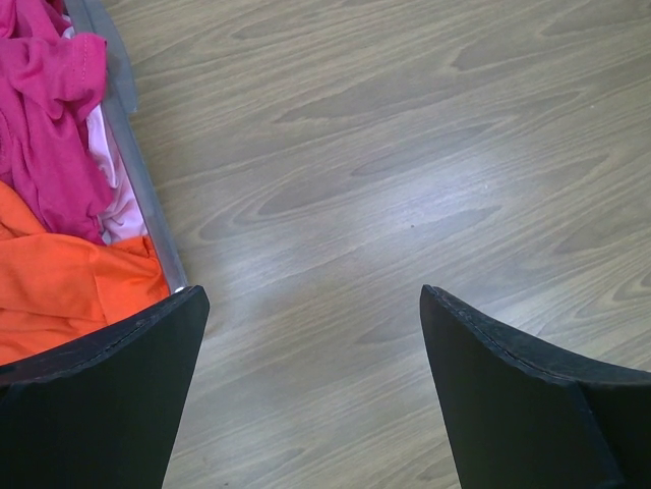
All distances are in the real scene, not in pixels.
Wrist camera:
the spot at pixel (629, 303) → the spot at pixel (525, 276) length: 11.4 centimeters.
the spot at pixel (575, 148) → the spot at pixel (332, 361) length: 32.8 centimeters.
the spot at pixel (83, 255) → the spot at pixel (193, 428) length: 17.2 centimeters.
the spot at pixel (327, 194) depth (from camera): 37.6 centimeters.
